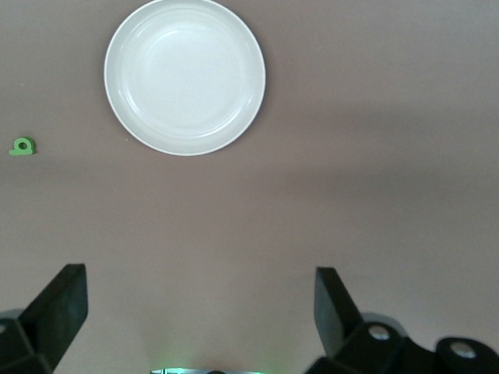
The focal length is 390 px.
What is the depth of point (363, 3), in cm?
48.0
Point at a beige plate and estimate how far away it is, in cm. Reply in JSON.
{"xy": [184, 75], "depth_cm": 50.0}
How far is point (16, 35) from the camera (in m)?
0.488
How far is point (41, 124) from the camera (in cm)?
52.2
